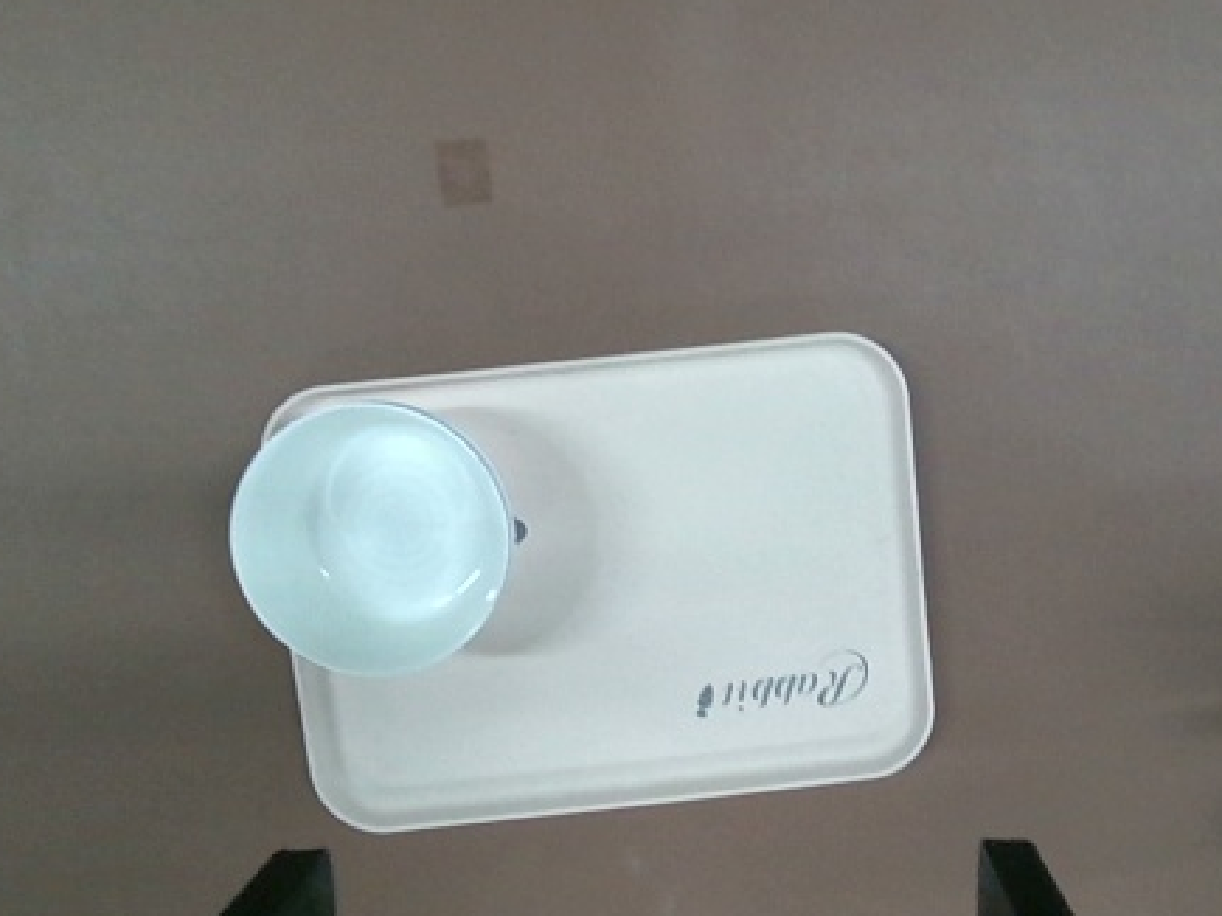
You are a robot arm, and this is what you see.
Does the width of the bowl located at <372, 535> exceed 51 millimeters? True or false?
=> True
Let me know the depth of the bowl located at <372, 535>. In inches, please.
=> Roughly 20.0 inches
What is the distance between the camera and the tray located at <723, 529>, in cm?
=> Roughly 53.0 centimeters
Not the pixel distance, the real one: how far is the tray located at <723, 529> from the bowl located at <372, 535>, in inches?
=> Roughly 6.5 inches
